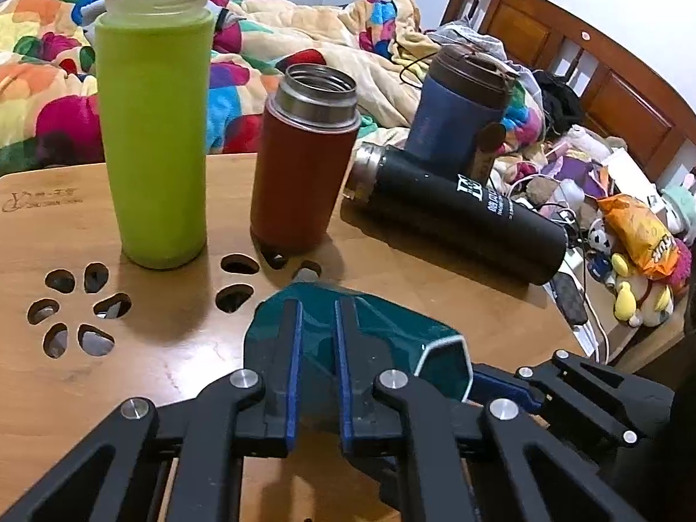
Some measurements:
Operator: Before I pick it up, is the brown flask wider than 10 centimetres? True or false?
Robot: false
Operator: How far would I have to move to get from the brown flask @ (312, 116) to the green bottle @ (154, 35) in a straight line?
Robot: 9.5 centimetres
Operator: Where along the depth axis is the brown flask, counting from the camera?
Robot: 19.0 centimetres
